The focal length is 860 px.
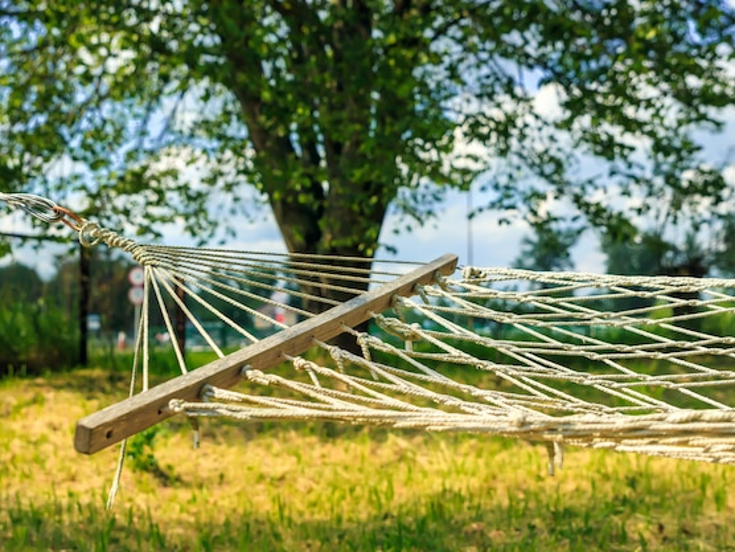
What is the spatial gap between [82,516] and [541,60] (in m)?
4.20

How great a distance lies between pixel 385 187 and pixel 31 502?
8.79 feet

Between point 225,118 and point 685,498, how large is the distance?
185 inches

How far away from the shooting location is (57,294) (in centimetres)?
705

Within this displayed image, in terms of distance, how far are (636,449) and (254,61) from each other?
4732mm

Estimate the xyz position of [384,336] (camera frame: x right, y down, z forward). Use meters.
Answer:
(0.13, 0.48, 6.79)

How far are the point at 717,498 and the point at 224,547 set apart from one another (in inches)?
78.1

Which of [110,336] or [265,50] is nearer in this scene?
[265,50]

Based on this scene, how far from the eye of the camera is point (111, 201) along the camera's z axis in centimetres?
606

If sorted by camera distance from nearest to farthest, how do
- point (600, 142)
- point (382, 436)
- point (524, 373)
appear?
point (524, 373)
point (382, 436)
point (600, 142)

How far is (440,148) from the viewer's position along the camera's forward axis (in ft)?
17.3

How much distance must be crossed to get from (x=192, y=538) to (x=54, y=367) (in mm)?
3689

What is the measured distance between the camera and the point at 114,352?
22.1ft

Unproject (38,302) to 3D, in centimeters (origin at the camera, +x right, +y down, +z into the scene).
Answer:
(-258, 21, 677)

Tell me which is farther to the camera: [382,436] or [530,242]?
[530,242]

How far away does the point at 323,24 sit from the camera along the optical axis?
18.8 feet

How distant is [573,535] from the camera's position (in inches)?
122

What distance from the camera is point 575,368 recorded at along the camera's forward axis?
6.79 meters

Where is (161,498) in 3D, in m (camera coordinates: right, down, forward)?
(-0.93, 1.00, 3.87)

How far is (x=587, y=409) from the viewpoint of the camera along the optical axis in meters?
1.91

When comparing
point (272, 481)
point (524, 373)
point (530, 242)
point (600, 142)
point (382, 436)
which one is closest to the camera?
point (524, 373)

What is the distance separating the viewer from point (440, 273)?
2.62 metres

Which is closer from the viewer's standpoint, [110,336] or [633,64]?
[633,64]
